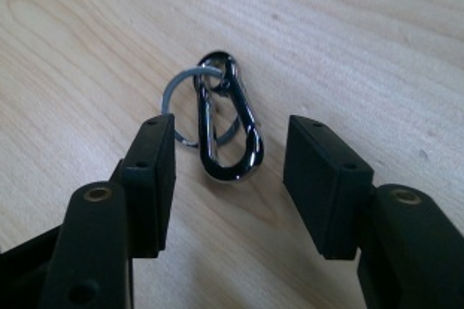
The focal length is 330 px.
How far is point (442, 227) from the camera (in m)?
0.058
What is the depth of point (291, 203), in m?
0.112
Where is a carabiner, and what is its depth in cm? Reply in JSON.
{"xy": [229, 88], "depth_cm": 11.9}
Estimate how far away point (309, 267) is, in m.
0.107
